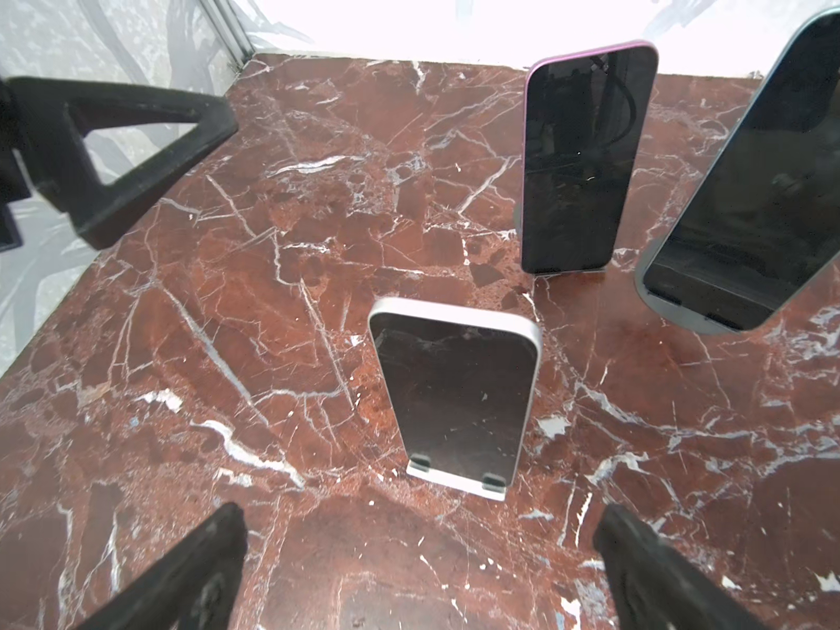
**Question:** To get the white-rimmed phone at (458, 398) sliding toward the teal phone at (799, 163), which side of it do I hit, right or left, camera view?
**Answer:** Left.

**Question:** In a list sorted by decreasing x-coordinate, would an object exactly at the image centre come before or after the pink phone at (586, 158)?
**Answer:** After.

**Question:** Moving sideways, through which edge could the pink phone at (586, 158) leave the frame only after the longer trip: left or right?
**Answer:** Left.

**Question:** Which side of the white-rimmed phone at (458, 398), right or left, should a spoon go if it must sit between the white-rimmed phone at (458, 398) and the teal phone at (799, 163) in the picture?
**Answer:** Right.

